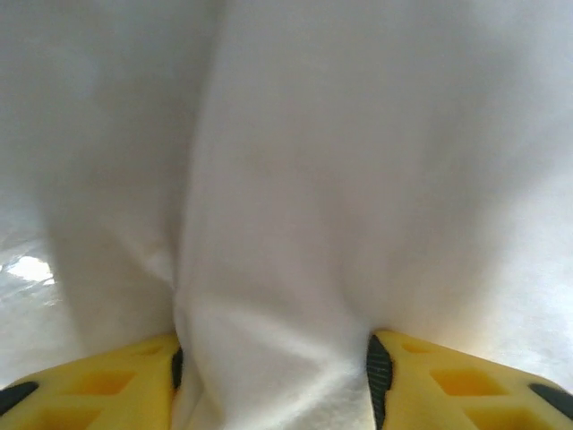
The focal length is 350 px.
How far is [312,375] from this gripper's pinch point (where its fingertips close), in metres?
0.01

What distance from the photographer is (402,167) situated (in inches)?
3.43

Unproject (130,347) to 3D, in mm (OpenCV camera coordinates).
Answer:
(-34, 29, 78)

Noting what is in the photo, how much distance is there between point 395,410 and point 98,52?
9.0cm

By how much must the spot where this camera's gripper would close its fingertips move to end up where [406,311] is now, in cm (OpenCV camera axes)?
(3.7, -0.6, 1.3)

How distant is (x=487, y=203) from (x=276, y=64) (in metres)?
0.07

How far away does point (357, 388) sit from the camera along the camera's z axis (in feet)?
0.33

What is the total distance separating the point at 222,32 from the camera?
6.4cm

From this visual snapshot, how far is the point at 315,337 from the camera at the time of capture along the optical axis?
0.299 ft

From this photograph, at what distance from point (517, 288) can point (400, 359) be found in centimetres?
7.4

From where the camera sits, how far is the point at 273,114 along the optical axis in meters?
0.07

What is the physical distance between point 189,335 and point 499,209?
95mm

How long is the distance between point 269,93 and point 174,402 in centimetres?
6.9

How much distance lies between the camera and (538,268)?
12.1 centimetres

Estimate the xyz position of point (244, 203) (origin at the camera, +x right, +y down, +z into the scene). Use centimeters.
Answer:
(-0.8, -0.3, 7.8)

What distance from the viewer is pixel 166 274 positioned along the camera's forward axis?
0.08 meters

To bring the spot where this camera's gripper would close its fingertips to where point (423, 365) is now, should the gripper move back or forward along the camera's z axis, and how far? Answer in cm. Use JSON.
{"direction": "back", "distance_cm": 2.2}

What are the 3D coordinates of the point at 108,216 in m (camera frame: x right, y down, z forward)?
(-0.035, 0.000, 0.071)

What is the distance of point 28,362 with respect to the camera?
0.08 metres

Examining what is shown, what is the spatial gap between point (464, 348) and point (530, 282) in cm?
3.3

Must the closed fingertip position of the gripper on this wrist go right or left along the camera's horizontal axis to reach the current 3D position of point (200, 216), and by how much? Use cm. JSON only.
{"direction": "left", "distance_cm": 1.8}

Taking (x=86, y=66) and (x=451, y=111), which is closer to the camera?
(x=86, y=66)

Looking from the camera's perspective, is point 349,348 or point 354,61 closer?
point 354,61

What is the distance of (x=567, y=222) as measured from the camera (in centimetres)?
11.6

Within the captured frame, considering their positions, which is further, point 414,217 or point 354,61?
point 414,217
